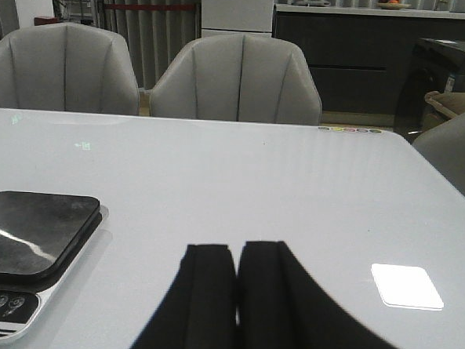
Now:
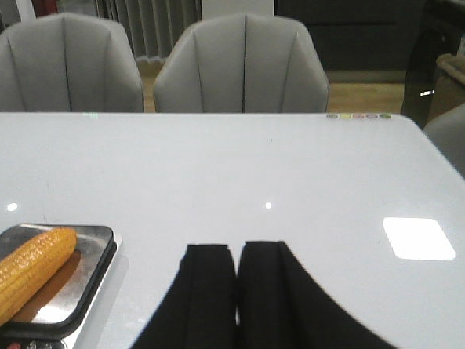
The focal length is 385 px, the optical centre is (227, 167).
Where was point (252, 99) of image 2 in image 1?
[246, 114]
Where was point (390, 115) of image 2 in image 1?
[380, 131]
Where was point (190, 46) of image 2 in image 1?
[189, 60]
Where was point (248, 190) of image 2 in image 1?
[238, 182]
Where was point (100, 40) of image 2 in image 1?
[101, 49]
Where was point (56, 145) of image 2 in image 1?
[47, 135]
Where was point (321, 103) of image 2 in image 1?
[314, 120]
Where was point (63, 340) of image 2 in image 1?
[37, 294]
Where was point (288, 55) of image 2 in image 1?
[283, 74]
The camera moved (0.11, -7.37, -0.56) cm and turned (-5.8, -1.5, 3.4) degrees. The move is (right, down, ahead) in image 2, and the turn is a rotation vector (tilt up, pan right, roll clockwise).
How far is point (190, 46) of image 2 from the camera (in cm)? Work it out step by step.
Same point in image 1: (189, 60)
Lens distortion: small
Corrected for the turn = (189, 60) rotated by (5.8, 1.5, -3.4) degrees = (190, 19)
Parallax in y = 19 - 46 = -27 px
Pixels from centre = 19 - 167 = -148 px
Depth = (focal length × move down - pixels from centre × move ahead) / parallax = (385 × (-7.37) - (-148) × (-0.56)) / (-27) = (-2837.45 - 82.88) / (-27) = -2920.33 / (-27) = 108.2 cm
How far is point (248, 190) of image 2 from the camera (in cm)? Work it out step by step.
Same point in image 1: (238, 182)
Lens distortion: small
Corrected for the turn = (238, 182) rotated by (5.8, 1.5, -3.4) degrees = (248, 142)
Parallax in y = 142 - 190 = -48 px
Pixels from centre = 142 - 167 = -25 px
Depth = (focal length × move down - pixels from centre × move ahead) / parallax = (385 × (-7.37) - (-25) × (-0.56)) / (-48) = (-2837.45 - 14) / (-48) = -2851.45 / (-48) = 59.4 cm
